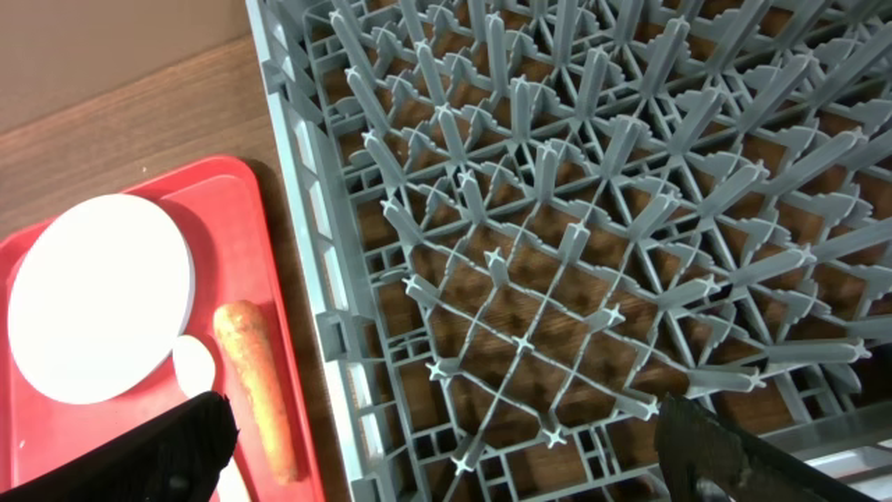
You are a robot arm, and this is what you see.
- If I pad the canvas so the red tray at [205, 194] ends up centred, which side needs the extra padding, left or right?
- Left.
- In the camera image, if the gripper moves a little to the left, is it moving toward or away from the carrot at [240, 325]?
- Toward.
